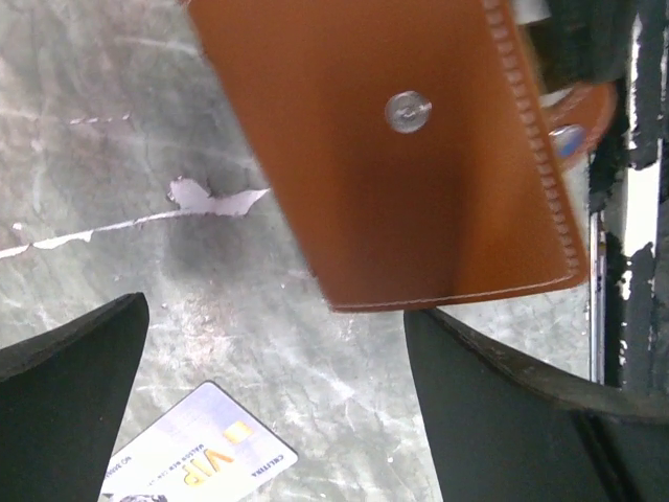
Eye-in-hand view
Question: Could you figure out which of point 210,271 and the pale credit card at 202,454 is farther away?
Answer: The pale credit card at 202,454, it's more distant.

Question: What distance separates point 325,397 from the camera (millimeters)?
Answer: 181 mm or so.

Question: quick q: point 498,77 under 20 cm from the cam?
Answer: Yep.

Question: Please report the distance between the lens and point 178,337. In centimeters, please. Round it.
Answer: Maybe 17 cm.

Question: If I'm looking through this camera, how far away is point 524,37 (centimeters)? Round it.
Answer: Close to 9 cm.

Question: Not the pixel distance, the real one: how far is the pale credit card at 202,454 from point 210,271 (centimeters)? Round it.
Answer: About 9 cm apart.

